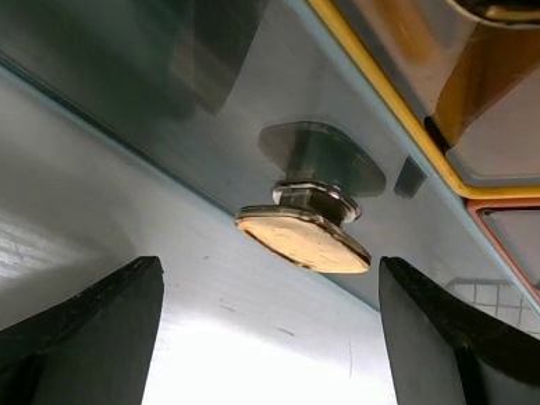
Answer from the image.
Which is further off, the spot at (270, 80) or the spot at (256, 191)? spot at (256, 191)
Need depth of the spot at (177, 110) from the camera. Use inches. 4.7
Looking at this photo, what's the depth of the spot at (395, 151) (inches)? 4.3
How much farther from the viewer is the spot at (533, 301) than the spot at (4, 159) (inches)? 1.9
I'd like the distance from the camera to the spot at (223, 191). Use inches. 6.3
